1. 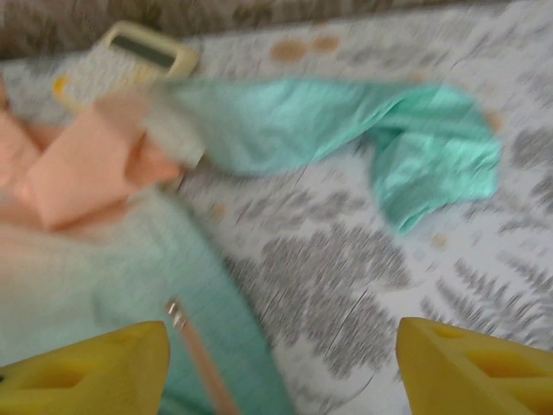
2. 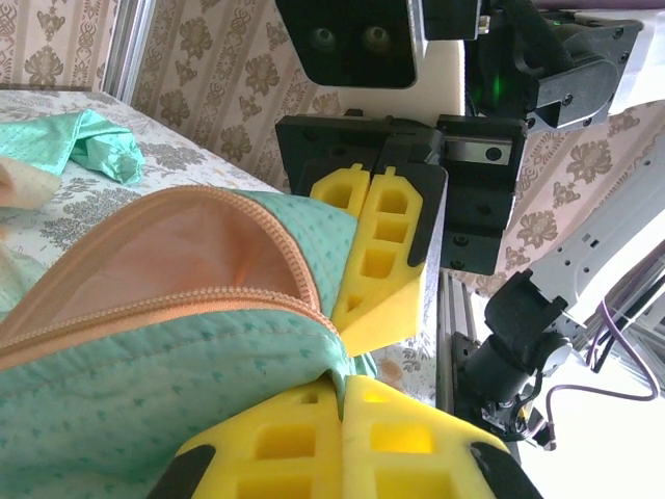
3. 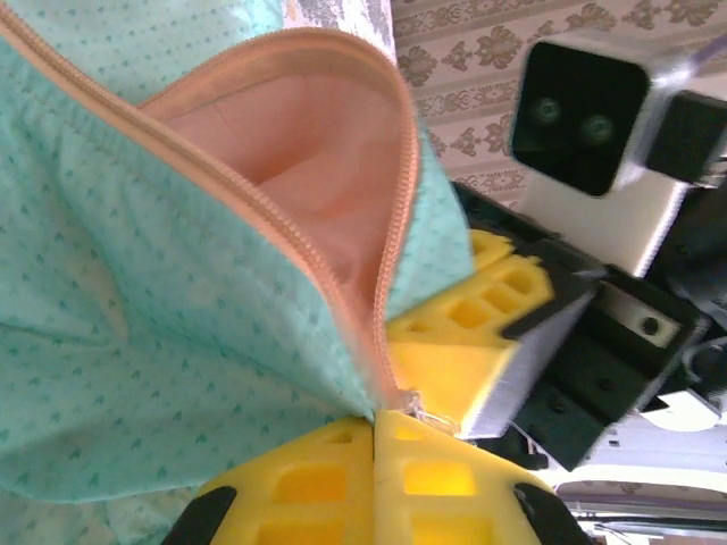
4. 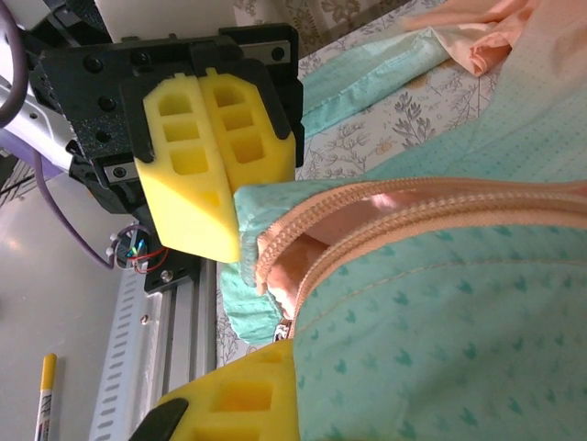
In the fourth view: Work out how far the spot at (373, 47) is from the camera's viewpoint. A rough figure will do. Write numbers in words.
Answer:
forty-seven centimetres
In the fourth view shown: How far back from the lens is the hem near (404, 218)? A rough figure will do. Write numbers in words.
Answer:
six centimetres
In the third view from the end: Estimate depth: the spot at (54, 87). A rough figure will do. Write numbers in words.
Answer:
sixty-eight centimetres
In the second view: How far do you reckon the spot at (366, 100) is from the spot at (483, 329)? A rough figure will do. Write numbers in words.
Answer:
fifty-six centimetres
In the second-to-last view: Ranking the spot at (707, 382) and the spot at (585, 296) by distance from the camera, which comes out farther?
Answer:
the spot at (707, 382)
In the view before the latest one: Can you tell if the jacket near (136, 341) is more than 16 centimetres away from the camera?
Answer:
no
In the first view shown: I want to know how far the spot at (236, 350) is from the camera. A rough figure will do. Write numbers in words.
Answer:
twenty-three centimetres
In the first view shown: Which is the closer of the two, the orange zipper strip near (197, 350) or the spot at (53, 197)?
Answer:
the orange zipper strip near (197, 350)
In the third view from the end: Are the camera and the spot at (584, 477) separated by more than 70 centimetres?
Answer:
no
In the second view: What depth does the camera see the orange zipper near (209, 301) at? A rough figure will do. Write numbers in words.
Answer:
eight centimetres
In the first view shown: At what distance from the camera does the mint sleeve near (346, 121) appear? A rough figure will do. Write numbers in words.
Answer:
twenty-seven centimetres
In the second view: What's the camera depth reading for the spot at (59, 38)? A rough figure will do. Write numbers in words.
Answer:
sixty-four centimetres
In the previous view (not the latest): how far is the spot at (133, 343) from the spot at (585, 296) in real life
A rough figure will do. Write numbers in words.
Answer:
thirteen centimetres
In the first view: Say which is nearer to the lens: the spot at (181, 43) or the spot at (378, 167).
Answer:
the spot at (378, 167)
